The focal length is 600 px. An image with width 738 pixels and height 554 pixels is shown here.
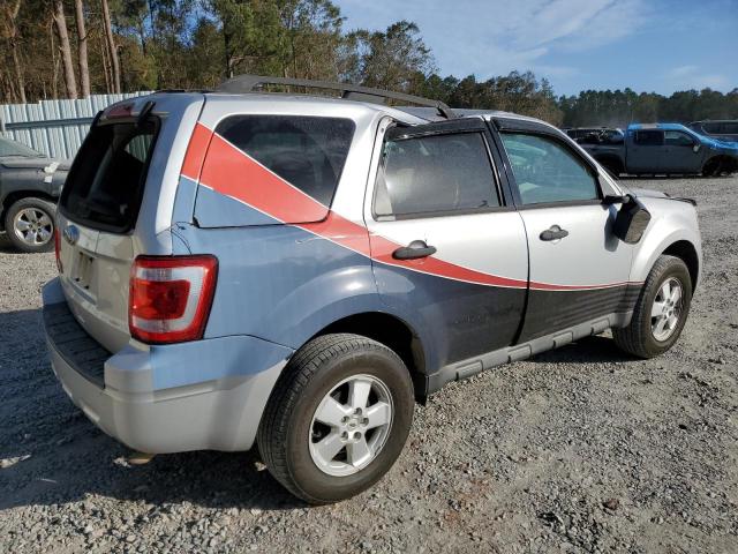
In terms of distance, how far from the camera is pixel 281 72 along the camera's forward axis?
33.9 metres

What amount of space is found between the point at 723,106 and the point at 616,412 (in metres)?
74.1

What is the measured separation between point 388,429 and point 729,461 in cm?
179

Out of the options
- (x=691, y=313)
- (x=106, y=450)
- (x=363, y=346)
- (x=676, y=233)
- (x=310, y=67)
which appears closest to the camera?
(x=363, y=346)

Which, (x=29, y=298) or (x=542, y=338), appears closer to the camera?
(x=542, y=338)

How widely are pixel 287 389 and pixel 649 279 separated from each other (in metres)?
2.86

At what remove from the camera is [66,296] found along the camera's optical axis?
10.3ft

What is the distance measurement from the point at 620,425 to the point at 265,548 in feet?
7.06

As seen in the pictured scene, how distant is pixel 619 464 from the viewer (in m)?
3.07

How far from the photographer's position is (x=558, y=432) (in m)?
3.42

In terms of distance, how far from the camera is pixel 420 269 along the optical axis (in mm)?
2854

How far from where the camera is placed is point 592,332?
12.9 ft

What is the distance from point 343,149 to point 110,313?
48.6 inches

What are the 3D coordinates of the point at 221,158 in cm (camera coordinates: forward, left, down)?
(239, 59, -47)

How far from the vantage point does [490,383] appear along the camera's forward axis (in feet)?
13.3

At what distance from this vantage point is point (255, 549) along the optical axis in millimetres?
2475

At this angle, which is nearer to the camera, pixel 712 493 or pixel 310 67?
pixel 712 493

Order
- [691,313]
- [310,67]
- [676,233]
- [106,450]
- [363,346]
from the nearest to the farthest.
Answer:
[363,346] < [106,450] < [676,233] < [691,313] < [310,67]

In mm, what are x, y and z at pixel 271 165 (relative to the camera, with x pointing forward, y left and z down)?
(2520, 409, -467)

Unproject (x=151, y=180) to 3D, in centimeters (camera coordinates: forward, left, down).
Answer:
(231, 84, -37)

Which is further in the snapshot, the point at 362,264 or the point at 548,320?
the point at 548,320

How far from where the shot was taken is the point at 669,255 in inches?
172

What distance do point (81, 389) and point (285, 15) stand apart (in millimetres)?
38703
